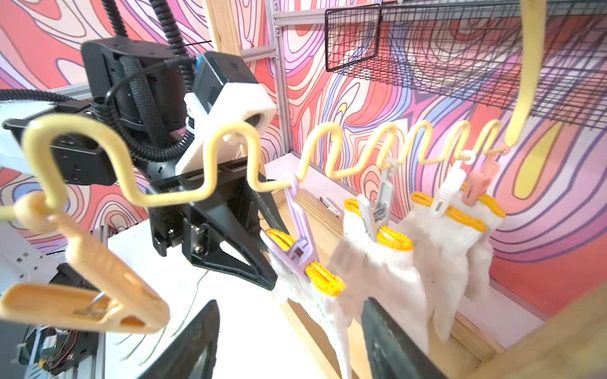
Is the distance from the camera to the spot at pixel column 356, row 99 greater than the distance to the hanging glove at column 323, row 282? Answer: yep
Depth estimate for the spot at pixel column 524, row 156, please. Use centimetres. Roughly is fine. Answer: around 37 centimeters
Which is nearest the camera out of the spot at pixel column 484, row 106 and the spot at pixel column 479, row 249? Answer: the spot at pixel column 479, row 249
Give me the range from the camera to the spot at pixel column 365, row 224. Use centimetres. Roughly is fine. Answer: around 19 centimeters
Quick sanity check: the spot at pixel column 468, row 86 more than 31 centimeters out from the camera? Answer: yep
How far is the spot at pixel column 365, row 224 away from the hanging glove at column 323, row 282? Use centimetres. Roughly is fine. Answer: around 7 centimeters
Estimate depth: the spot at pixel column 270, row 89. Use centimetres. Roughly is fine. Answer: around 83 centimeters
